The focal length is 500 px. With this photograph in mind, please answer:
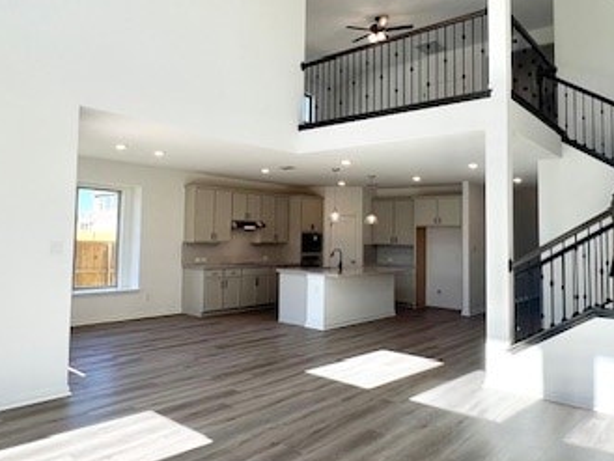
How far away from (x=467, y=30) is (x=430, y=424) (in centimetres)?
755

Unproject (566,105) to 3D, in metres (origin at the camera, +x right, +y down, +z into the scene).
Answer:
(3.86, -1.94, 8.26)

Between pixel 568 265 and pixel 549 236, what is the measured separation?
49cm

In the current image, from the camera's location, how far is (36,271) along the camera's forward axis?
12.9 ft

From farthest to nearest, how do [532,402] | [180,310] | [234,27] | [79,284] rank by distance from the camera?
[180,310], [79,284], [234,27], [532,402]

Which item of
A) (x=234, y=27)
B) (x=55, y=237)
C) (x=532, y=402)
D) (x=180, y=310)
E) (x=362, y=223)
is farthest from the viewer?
(x=362, y=223)

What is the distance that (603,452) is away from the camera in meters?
3.81

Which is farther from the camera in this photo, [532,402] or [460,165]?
[460,165]

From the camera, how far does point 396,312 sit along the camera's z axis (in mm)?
9986

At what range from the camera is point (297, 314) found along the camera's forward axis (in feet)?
26.9

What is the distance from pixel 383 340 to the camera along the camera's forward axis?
23.6 ft

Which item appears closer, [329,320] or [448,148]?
[448,148]

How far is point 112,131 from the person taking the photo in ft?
17.4

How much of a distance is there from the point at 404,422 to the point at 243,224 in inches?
239

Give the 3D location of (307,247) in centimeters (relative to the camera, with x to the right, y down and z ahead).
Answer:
(-9, 35, 1097)

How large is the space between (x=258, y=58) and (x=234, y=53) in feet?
1.41

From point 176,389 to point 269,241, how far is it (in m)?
5.88

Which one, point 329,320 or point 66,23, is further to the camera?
point 329,320

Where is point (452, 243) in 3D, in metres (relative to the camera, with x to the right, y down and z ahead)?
(2.89, 0.24, 10.92)

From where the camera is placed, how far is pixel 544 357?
4917 mm

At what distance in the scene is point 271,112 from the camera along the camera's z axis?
249 inches

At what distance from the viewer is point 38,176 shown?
3.90 metres

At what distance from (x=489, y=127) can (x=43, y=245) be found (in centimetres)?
434
